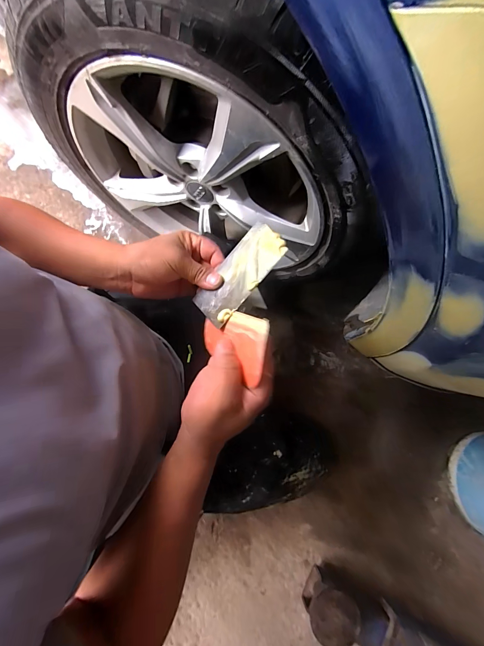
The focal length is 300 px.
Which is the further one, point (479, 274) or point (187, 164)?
point (187, 164)

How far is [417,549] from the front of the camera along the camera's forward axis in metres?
0.798

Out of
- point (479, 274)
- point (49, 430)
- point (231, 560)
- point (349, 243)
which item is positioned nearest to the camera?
point (49, 430)

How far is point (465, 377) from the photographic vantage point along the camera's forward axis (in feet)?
1.277

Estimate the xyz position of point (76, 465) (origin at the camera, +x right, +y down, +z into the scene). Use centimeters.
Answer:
(-12.4, 10.3, 21.9)

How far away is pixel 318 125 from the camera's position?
319mm

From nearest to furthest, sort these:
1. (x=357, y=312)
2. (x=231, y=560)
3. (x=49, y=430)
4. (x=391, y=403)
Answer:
(x=49, y=430)
(x=357, y=312)
(x=231, y=560)
(x=391, y=403)

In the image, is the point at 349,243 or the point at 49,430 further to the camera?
the point at 349,243

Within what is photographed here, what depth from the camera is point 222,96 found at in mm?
338

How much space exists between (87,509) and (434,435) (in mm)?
928

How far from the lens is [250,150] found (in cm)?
40.4

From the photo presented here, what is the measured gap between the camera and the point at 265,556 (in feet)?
2.530

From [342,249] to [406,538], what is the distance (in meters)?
0.747

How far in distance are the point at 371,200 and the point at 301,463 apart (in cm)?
46.5

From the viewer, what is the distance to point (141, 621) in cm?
30.7

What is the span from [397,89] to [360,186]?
0.227 meters

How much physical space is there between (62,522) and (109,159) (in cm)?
64.5

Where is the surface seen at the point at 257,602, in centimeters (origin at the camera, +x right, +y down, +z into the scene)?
(3.0, 65.5, 75.6)

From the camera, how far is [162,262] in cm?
32.5

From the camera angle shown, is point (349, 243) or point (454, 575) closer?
point (349, 243)

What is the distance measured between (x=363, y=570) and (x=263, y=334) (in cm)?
81.3

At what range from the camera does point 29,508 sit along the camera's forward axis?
17.8 cm

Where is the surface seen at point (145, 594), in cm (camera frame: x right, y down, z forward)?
(-9.8, 26.6, 30.7)
